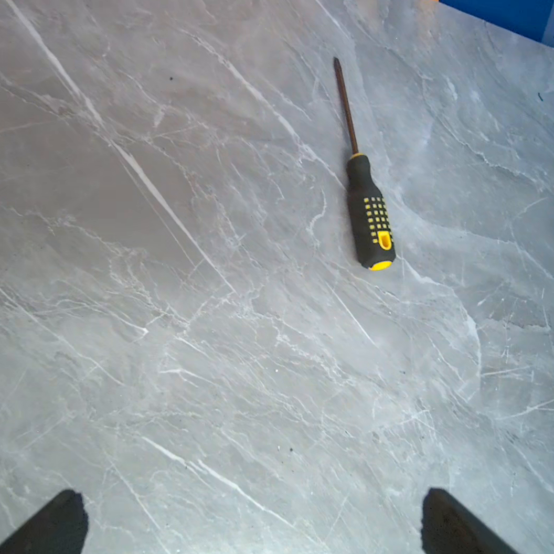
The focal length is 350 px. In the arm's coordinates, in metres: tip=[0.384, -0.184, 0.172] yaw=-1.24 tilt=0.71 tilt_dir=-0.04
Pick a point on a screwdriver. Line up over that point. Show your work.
Screwdriver: pixel (366, 204)
Going straight down, the gripper lands at: (181, 433)
Error right in the image ≈ 0.139 m
Error up in the image ≈ 0.165 m
Image right, in the arm's axes = (cos(yaw), sin(yaw)) = (cos(-1.24), sin(-1.24)) = (0.325, -0.946)
Image up, in the arm's axes = (-sin(yaw), cos(yaw)) = (0.946, 0.325)
Move = error right × image right + error up × image up = 0.139 × (0.325, -0.946) + 0.165 × (0.946, 0.325) = (0.201, -0.078) m
New position = tip + move = (0.384, -0.184) + (0.201, -0.078) = (0.585, -0.262) m
Length of the move = √(0.201² + (-0.078)²) = 0.216 m
Lined up already (within 0.02 m)? 0.216 ≥ 0.02, so no
